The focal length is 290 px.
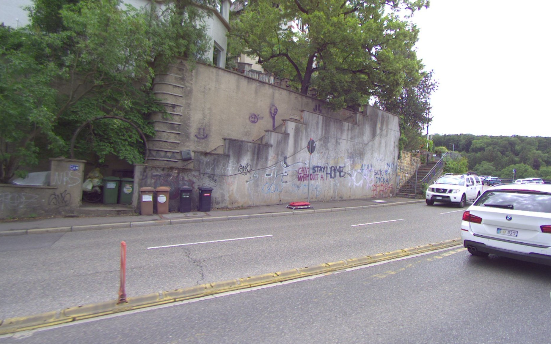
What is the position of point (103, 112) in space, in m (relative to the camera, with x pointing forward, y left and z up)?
(10.69, 6.17, 2.05)

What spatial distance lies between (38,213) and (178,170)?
4403 mm

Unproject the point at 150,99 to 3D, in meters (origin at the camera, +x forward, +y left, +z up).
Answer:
(12.46, 5.27, 2.93)

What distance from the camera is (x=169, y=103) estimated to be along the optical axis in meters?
12.7

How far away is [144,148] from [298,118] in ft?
23.8

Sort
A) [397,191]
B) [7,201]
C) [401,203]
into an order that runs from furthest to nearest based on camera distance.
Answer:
[397,191], [401,203], [7,201]

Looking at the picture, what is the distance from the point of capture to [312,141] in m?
12.9

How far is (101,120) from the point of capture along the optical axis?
10914mm

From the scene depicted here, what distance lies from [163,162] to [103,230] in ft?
16.4

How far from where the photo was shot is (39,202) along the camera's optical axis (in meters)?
9.35

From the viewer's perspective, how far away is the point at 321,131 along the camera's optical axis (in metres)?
15.4

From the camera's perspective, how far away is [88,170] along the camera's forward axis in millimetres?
11890

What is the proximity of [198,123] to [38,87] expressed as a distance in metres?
5.72

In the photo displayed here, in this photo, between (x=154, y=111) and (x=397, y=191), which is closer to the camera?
(x=154, y=111)

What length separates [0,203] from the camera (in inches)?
352

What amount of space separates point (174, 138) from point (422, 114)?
88.4ft

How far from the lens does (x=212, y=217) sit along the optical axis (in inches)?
401

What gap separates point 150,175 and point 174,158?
2206 millimetres

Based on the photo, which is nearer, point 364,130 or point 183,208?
point 183,208

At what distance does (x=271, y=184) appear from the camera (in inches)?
529

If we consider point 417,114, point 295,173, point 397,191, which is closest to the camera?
point 295,173

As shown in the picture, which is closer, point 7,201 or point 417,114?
point 7,201

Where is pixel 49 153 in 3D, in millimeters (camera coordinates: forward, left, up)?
(10958, 8307, 661)
